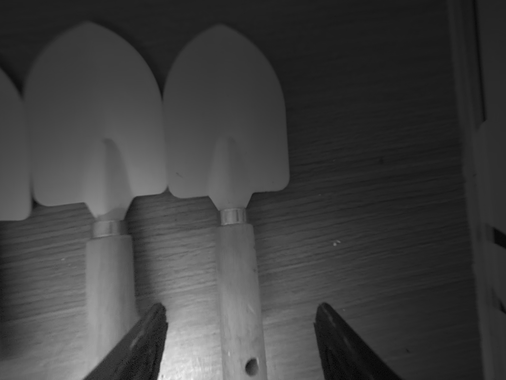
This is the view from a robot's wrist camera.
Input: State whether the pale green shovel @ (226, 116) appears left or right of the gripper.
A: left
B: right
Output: A
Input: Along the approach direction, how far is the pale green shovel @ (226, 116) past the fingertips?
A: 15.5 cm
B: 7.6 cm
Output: B
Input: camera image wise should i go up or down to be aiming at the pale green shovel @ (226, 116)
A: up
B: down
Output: A
